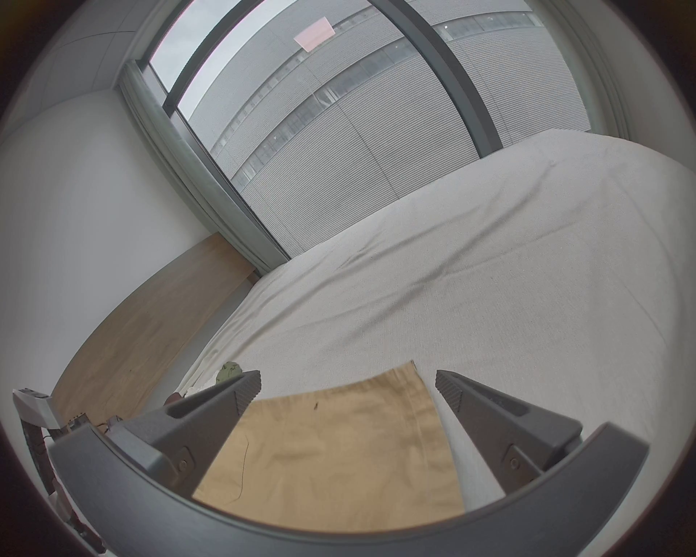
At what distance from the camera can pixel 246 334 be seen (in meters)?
0.579

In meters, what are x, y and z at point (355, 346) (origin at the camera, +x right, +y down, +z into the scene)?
(0.012, 0.098, 0.266)

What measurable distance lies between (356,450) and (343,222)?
1054 mm

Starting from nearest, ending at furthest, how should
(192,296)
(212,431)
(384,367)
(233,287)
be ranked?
(212,431), (384,367), (192,296), (233,287)

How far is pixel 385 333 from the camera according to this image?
251 millimetres

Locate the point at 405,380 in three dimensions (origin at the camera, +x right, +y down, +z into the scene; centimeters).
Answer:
(6.1, 10.5, 17.9)

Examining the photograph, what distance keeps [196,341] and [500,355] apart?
3.942 ft

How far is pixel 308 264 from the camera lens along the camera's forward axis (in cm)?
81.4

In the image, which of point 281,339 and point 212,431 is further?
point 281,339

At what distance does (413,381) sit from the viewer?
17.2cm

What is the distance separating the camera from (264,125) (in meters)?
0.842

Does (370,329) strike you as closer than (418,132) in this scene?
Yes

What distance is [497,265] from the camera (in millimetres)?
211

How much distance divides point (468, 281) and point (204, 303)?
1.203 m

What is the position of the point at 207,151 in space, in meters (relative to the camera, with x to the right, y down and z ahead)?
(-0.973, -0.893, 0.968)

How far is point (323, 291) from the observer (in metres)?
0.482

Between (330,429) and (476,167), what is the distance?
853 mm

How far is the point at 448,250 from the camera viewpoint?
301mm

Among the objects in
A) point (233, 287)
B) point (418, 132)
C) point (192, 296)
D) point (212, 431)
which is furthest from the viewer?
point (233, 287)

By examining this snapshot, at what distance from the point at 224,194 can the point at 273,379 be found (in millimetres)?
1170

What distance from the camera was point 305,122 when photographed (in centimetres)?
81.1

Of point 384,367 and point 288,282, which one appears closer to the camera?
point 384,367

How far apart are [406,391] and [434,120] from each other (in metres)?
1.091
